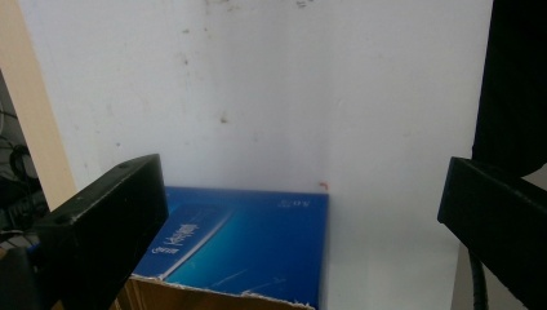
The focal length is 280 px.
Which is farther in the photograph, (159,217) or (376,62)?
(376,62)

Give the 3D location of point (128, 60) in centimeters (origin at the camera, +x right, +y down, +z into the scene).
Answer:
(-17.0, -11.1, 32.6)

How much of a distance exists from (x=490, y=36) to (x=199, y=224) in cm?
31.4

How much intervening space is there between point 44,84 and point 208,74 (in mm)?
235

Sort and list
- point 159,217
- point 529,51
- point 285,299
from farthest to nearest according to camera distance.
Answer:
point 529,51 → point 285,299 → point 159,217

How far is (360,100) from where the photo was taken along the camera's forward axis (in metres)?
0.281

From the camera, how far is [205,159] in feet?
1.120

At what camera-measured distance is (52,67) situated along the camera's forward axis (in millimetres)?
353

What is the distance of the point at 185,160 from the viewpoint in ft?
1.144

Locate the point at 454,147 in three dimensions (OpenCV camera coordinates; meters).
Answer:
(0.179, -0.007, 0.275)

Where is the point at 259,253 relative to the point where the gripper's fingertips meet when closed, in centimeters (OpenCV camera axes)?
(-2.0, 7.0, 10.6)

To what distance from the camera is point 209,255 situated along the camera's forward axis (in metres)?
0.221

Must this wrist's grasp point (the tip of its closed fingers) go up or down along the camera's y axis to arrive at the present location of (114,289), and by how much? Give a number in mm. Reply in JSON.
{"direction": "down", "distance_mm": 26}

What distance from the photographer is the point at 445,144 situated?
0.276 metres

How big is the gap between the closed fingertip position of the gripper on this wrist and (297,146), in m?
0.199

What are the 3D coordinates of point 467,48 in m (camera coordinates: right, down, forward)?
(0.173, -0.096, 0.249)

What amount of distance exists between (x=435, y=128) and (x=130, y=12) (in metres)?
0.345

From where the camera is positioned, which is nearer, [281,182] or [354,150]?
[354,150]

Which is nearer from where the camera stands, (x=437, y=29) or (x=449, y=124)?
(x=437, y=29)

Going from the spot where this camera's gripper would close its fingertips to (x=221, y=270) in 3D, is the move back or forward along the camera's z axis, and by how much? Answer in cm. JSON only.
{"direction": "forward", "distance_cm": 8.9}

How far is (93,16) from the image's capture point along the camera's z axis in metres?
0.320

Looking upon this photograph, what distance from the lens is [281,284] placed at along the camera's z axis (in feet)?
0.611

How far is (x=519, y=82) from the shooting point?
317 mm

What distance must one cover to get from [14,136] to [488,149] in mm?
1755

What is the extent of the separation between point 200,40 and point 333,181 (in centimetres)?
21.1

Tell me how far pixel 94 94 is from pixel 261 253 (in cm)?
29.5

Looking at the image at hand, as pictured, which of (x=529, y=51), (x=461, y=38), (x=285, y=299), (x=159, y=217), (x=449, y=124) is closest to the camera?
(x=159, y=217)
